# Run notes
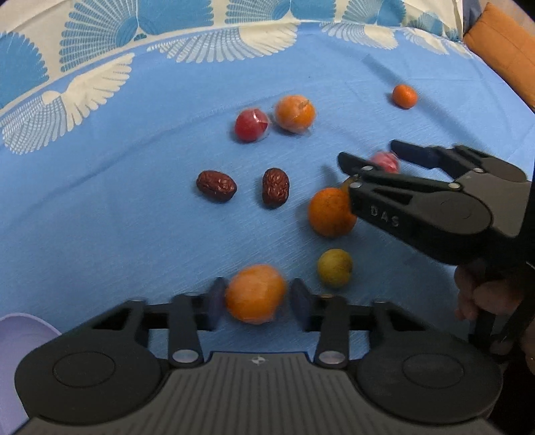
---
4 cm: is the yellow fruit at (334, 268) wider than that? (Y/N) N.
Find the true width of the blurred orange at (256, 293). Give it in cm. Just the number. 3.1
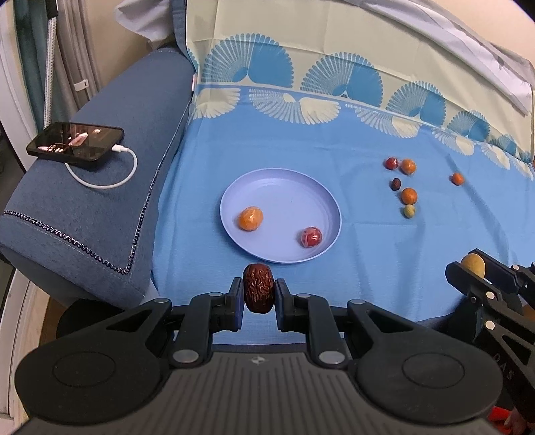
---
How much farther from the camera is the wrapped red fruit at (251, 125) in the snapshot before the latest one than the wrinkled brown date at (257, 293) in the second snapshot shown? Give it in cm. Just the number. 8.3
